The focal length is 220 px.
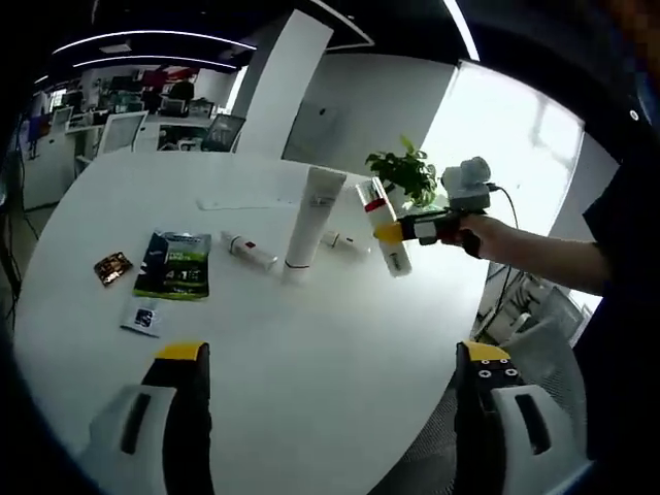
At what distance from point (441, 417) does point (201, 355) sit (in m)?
0.31

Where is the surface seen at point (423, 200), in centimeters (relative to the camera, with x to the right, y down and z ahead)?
(45.1, -23.7, 102.6)

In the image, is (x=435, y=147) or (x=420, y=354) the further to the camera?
(x=435, y=147)

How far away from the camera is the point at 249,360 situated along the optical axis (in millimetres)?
210

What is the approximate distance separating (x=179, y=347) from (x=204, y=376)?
0.02m

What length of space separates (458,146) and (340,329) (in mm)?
2532

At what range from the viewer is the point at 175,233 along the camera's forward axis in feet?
1.06

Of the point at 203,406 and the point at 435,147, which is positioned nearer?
the point at 203,406

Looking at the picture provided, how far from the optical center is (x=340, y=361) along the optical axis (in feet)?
0.83

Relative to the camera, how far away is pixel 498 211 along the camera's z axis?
1808mm

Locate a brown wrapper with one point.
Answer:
(111, 268)

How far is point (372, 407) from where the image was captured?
0.21 metres

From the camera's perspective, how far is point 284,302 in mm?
307

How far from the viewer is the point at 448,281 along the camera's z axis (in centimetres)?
58.8

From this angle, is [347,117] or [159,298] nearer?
[159,298]

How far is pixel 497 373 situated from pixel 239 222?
48.2 centimetres

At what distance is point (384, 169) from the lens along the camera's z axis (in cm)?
100.2

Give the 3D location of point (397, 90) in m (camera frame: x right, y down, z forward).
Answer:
(0.846, -2.104, 2.278)

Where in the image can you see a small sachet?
[145, 318]

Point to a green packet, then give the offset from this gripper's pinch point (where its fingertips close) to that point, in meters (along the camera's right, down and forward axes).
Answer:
(178, 266), offset (-0.234, -0.021, 0.145)
